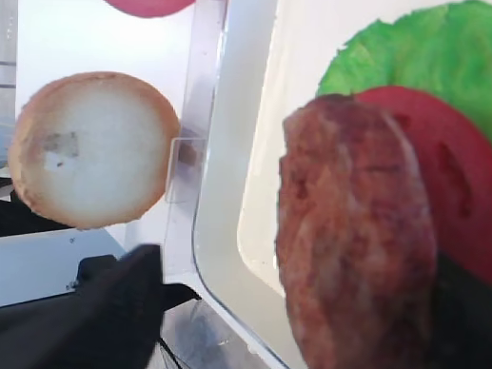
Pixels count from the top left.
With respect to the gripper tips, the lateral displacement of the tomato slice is 2.1 inches right.
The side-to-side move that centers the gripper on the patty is 0.6 inches right.
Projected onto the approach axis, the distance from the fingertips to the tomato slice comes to 0.7 inches.
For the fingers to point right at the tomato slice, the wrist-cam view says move up.
